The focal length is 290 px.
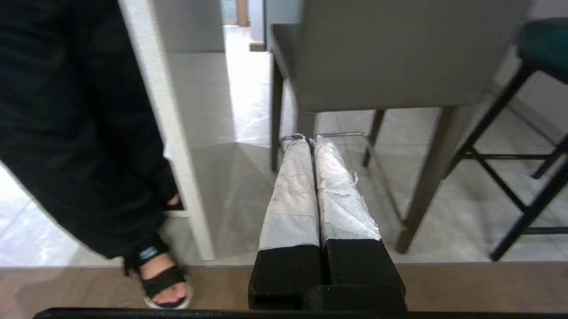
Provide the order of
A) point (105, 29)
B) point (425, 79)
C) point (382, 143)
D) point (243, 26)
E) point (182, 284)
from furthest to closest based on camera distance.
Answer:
1. point (243, 26)
2. point (382, 143)
3. point (182, 284)
4. point (105, 29)
5. point (425, 79)

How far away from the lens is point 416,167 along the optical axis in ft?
4.072

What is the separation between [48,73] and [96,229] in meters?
0.364

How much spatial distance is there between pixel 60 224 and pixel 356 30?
0.771 m

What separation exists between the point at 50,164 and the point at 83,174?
0.206 ft

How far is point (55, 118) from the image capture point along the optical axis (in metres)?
0.565

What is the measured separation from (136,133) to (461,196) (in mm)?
1168

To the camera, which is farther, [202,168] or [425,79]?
[202,168]

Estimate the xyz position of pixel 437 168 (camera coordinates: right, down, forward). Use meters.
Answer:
(0.367, 0.013, 0.686)

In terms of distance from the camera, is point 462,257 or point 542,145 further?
point 542,145

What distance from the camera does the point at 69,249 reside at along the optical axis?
3.034 ft

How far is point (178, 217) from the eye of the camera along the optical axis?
3.315ft

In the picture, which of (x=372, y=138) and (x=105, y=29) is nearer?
(x=105, y=29)

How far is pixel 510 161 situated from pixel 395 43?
1.185 metres

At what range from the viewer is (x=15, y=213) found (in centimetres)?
103.0

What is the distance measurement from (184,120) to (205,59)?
246mm

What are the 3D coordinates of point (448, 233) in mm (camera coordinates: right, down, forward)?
(570, 245, 987)

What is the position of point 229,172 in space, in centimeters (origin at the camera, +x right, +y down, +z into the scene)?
(-21.4, 3.8, 112.1)

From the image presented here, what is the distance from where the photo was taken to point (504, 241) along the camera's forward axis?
2.843 ft

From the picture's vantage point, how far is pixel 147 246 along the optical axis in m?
0.778

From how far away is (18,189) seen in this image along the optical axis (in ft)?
3.624

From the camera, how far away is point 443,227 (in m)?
1.005

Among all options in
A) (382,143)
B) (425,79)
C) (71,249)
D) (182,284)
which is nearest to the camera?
(425,79)
